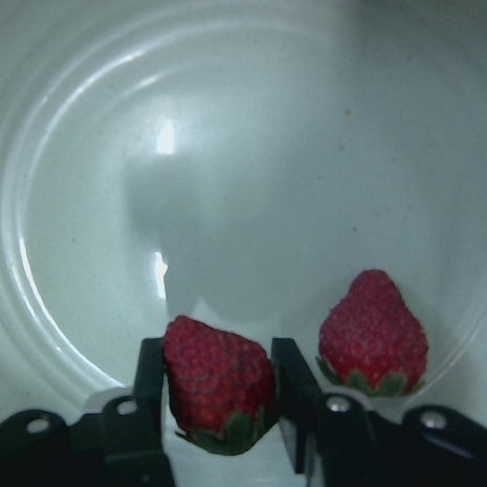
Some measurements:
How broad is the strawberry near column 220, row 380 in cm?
3.0
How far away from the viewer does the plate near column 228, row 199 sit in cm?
14.6
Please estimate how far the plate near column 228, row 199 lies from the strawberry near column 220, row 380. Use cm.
5.2
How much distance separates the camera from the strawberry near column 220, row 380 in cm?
13.1
